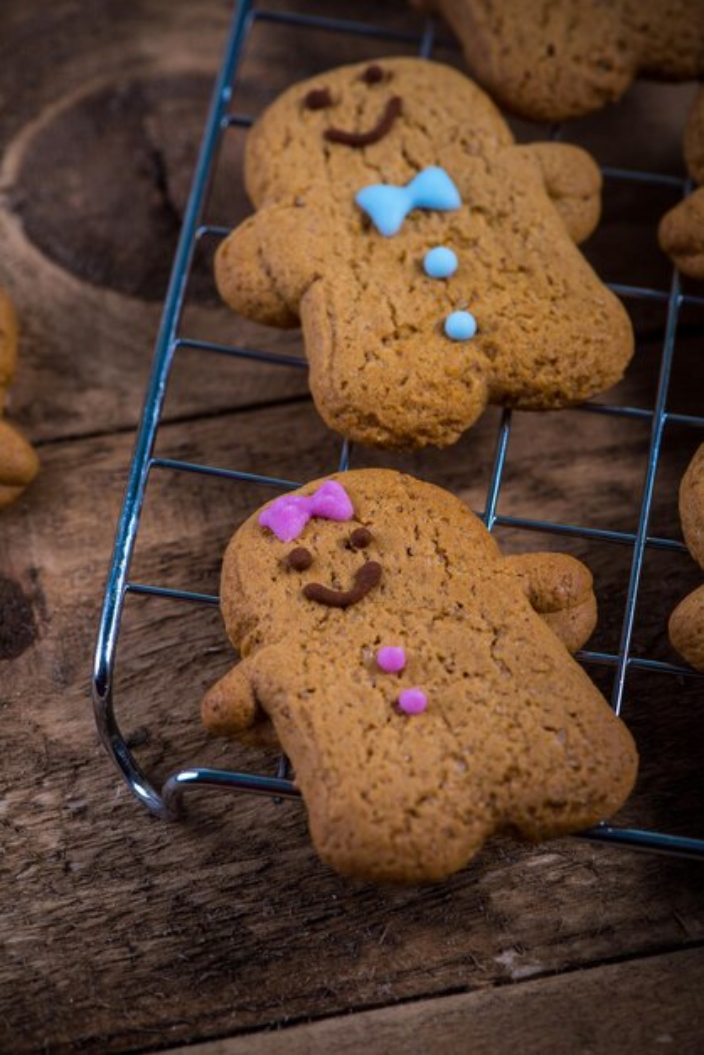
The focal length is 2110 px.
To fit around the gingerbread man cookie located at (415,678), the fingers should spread 8.4 centimeters.
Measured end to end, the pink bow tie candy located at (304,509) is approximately 1.8 centimeters.
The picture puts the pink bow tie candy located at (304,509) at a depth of 41.4 centimeters.
